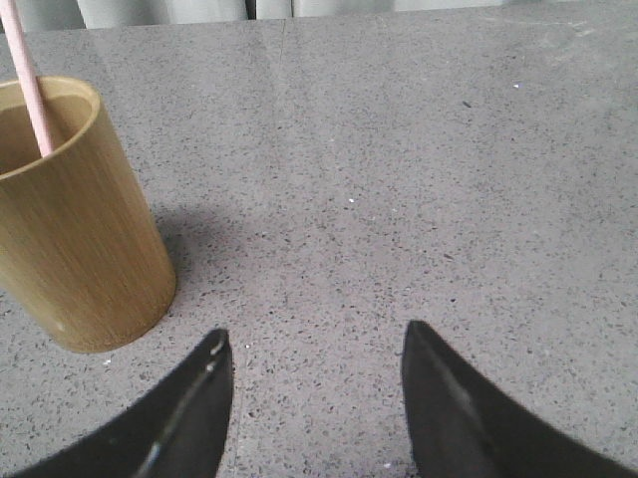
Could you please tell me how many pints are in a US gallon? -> 8 pints
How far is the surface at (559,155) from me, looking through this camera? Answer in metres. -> 0.371 metres
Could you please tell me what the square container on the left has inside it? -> The container on the left is round rather than square, and it has a thin stick in it.
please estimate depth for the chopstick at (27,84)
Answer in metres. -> 0.233 metres
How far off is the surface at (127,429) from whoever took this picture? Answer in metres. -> 0.072 metres
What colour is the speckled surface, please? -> Grey
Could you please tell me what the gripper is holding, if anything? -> Nothing
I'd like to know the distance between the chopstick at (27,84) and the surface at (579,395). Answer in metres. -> 0.307 metres
